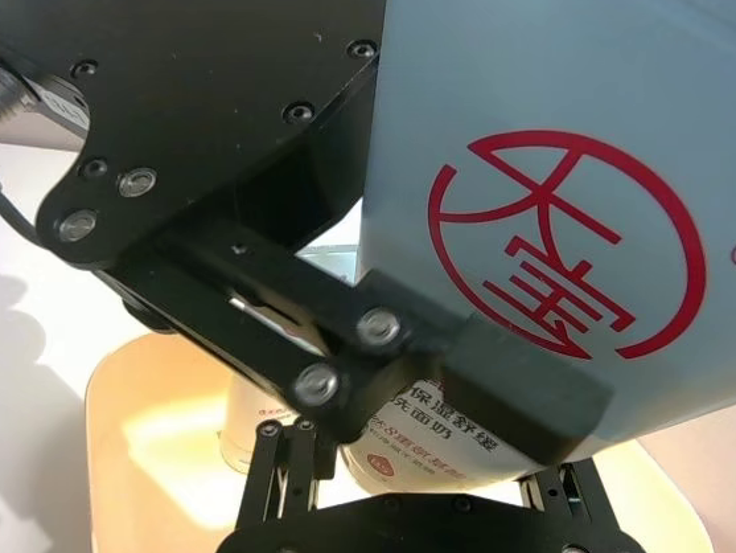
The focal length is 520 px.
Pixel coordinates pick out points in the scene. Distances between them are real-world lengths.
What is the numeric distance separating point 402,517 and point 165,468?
0.875 feet

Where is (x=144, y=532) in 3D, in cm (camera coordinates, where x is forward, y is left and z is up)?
(30.1, 12.9, -14.9)

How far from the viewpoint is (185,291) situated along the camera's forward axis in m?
0.092

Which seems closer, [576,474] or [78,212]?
[78,212]

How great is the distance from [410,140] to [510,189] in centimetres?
1.5

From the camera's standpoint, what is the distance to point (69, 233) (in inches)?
3.56

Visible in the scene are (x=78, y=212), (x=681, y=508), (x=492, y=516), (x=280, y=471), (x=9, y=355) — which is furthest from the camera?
(x=9, y=355)

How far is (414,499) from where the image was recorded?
120mm

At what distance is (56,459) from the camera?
320 millimetres

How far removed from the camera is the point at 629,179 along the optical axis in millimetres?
58

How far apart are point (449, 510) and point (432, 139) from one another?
0.087m

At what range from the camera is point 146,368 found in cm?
32.8

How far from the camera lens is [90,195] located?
0.092 meters

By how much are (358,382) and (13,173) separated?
64.1 cm

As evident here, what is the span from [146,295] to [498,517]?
0.292 feet

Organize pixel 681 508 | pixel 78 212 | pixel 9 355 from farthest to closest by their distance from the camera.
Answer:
pixel 9 355 > pixel 681 508 > pixel 78 212

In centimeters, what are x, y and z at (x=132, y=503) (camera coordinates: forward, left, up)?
(31.2, 14.1, -13.6)

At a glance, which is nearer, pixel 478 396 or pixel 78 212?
pixel 478 396

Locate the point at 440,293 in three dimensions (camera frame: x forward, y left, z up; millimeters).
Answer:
(87, -12, -3)

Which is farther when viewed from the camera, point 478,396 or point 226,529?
point 226,529

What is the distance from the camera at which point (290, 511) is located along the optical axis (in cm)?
12.7

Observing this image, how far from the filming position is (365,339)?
0.235 ft
